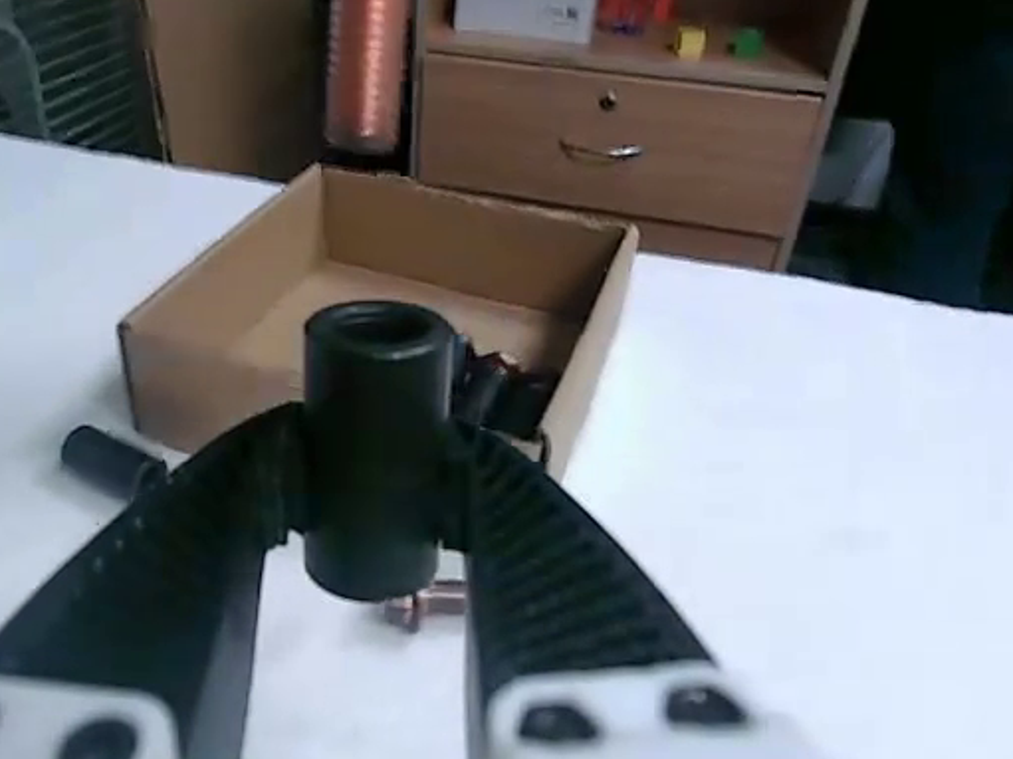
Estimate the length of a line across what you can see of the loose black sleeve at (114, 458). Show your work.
True size ≈ 1.7 cm
Edges: (99, 489), (123, 441)
Apparent size = √((123 - 99)² + (489 - 441)²) = 54 px
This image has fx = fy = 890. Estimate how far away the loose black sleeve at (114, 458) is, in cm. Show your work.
Distance from the camera = focal length · true size / apparent size = 890 · 1.7 / 54 = 28.0 cm
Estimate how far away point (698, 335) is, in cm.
39.4
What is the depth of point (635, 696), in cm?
7.7
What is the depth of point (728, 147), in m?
1.238
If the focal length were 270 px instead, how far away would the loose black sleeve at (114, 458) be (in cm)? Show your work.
Distance from the camera = focal length · true size / apparent size = 270 · 1.7 / 54 = 8.5 cm
